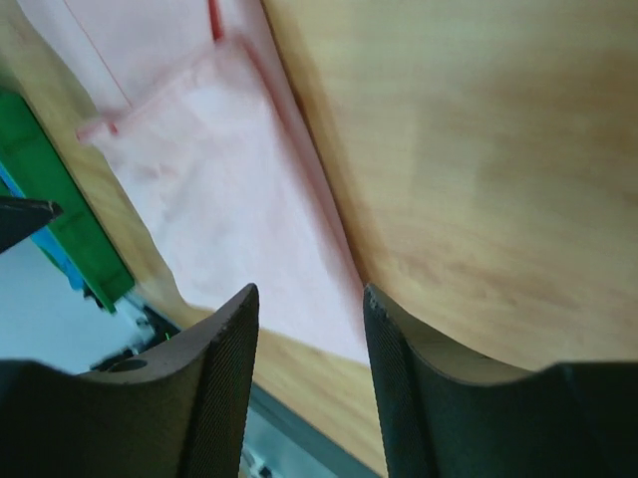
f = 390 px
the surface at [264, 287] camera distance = 0.279 metres
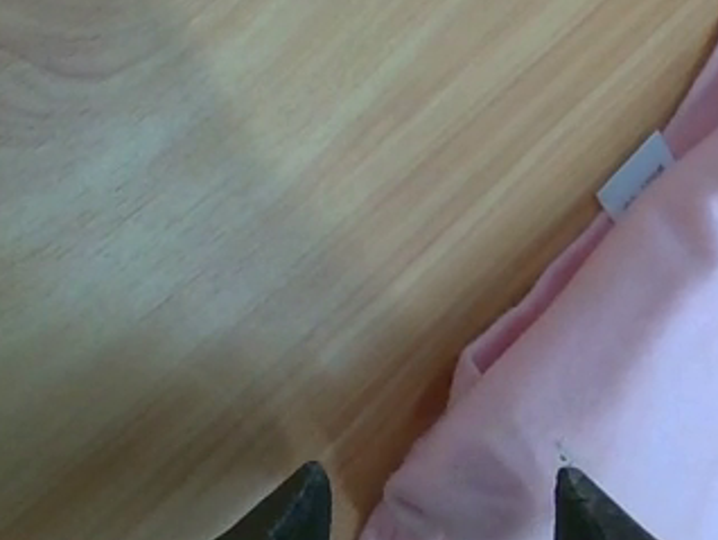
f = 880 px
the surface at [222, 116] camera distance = 0.140 metres
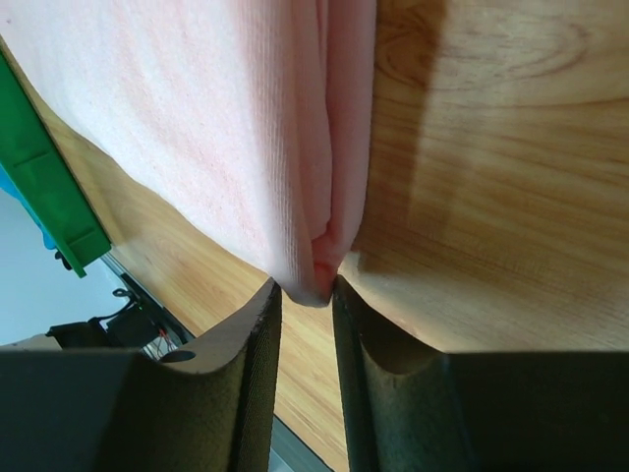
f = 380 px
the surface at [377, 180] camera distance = 0.115 metres
